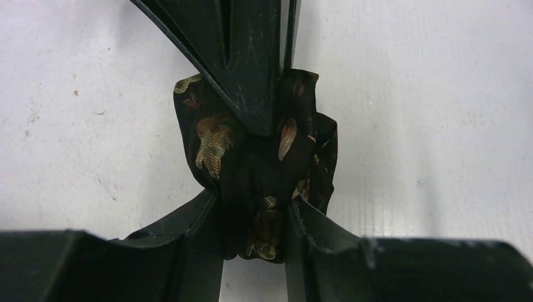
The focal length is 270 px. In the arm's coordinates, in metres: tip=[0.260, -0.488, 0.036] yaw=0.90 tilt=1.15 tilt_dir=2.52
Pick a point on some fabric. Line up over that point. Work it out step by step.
Fabric: at (263, 171)
Spot straight below the gripper: (255, 185)
Offset right in the image ≈ 0.008 m
Offset up in the image ≈ -0.001 m
Image right, in the arm's axes = (cos(yaw), sin(yaw)) = (cos(0.90), sin(0.90)) = (0.622, 0.783)
Image up, in the arm's axes = (-sin(yaw), cos(yaw)) = (-0.783, 0.622)
Move = offset right · image right + offset up · image up = 0.008 · (0.622, 0.783) + (-0.001) · (-0.783, 0.622) = (0.006, 0.006) m
Goal = tip + move = (0.260, -0.488) + (0.006, 0.006) = (0.266, -0.482) m
Distance to move = √(0.006² + 0.006²) = 0.008 m
Lined up before moving (within 0.02 m)? 0.008 < 0.02, so yes
